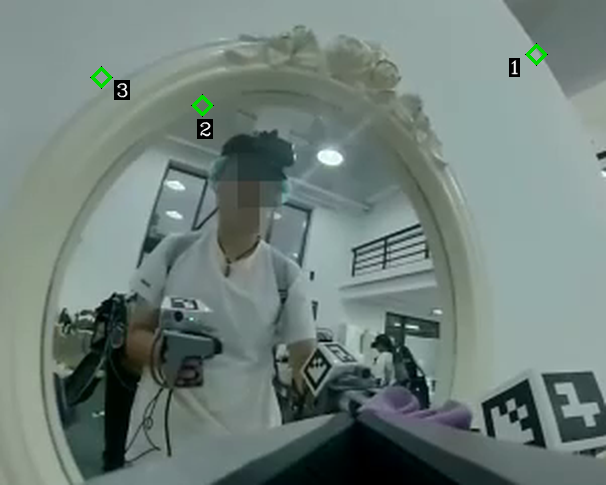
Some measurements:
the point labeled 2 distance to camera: 30.0 cm.
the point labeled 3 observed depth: 24.6 cm.
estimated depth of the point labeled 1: 94.9 cm.
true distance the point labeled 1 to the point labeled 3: 147.7 cm.
